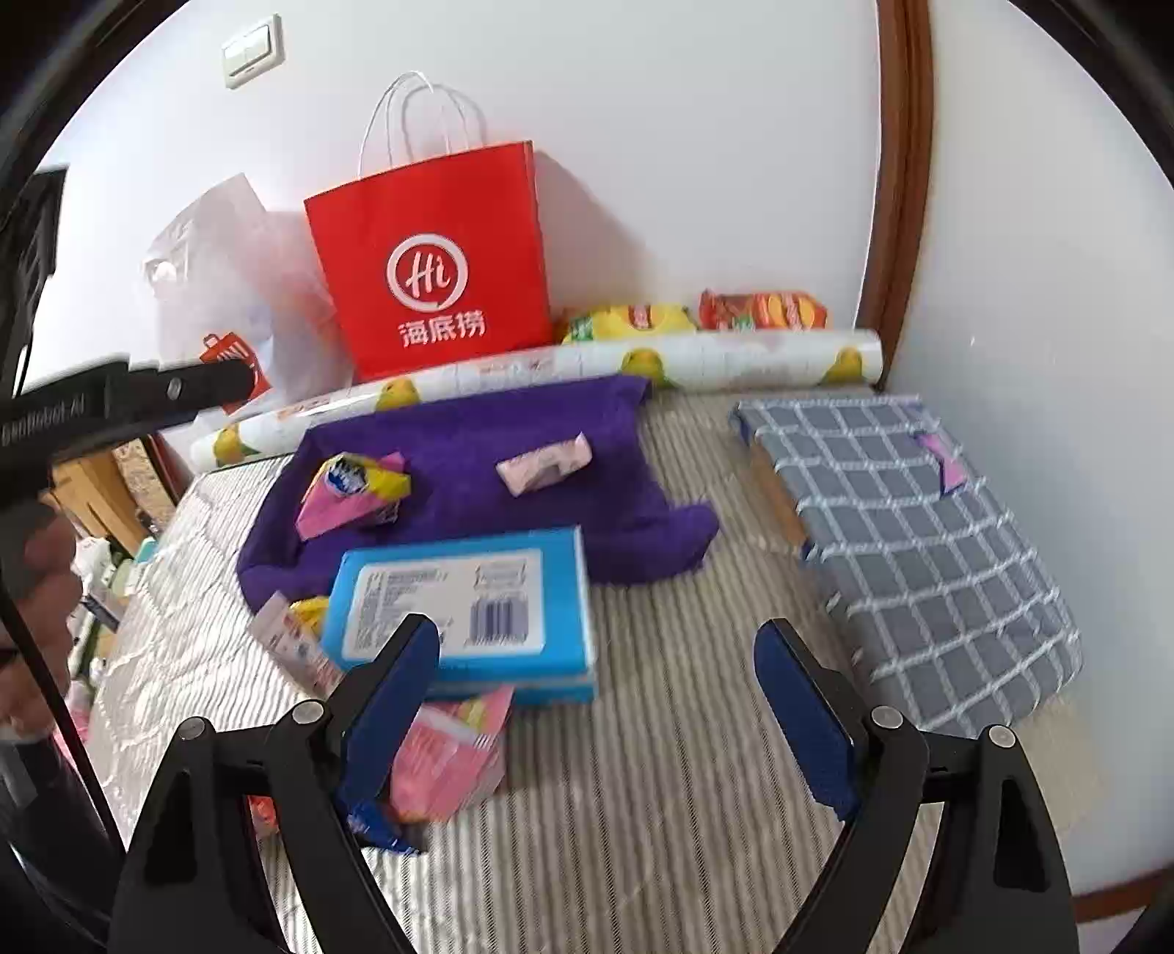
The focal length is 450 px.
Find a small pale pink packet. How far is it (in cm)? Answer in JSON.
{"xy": [548, 465], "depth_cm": 36.0}
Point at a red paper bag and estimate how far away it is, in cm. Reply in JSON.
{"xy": [430, 253], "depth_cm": 37.0}
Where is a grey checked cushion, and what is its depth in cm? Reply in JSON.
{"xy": [960, 630], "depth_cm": 22.4}
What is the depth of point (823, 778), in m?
0.065
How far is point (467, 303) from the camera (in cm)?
41.4
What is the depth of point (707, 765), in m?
0.212
